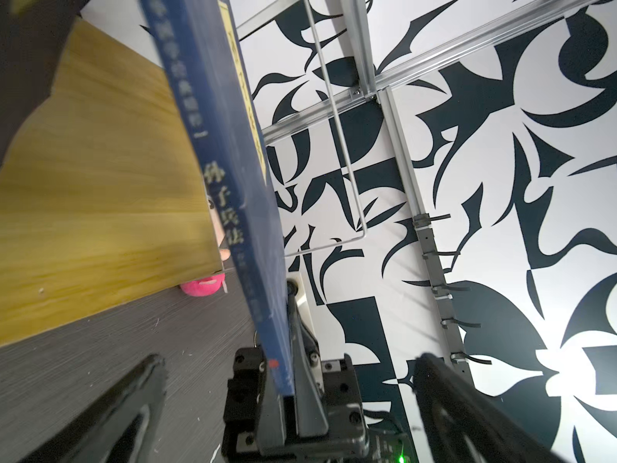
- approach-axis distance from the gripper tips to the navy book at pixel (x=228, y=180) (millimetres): 12
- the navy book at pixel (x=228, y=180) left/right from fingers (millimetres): 16 left
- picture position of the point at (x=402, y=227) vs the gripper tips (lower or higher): higher
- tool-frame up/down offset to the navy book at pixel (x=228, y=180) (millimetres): 64 up
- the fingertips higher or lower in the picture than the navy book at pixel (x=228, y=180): lower
